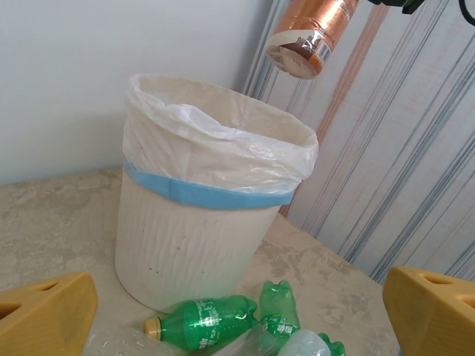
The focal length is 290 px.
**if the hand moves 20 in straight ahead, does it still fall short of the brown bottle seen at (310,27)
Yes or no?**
no

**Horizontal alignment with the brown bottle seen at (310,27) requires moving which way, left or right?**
right

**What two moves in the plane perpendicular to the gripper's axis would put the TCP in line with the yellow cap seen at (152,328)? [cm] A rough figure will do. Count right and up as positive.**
[-10, -26]

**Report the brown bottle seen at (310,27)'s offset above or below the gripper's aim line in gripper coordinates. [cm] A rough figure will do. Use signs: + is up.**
8

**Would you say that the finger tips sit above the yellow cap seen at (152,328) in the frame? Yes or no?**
yes

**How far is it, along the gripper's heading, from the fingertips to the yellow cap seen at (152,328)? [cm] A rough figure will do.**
17

